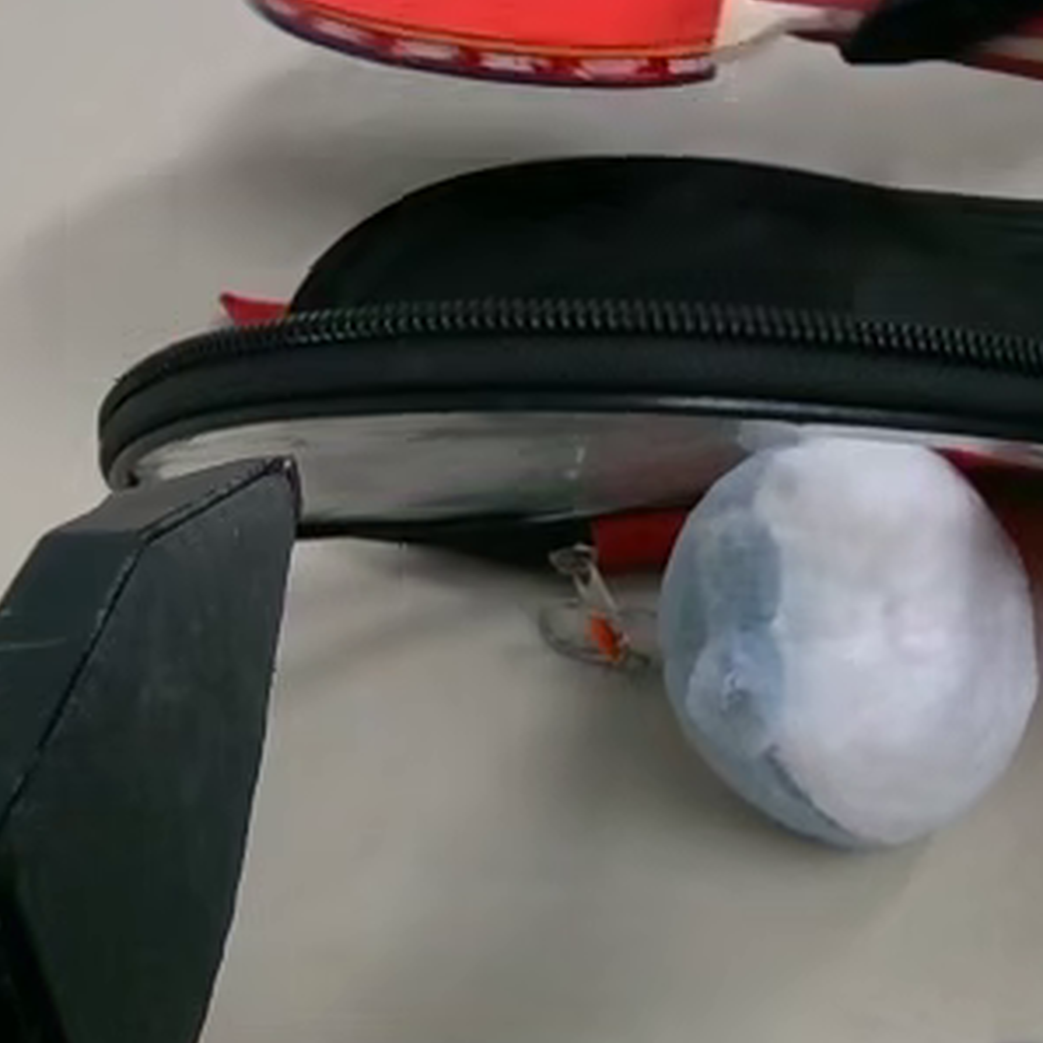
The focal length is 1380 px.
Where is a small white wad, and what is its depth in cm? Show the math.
Position in the image: (848, 642)
Edges: (707, 493), (996, 783)
Size in pixels = sqrt((996 - 707)^2 + (783 - 493)^2) = 409 px
Real size: about 6.8 cm
Distance = focal length * real size / size in pixels = 1380 * 6.8 / 409 = 22.9 cm
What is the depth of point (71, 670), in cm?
6.8
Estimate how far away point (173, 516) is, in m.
0.084
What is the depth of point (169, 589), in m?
0.080
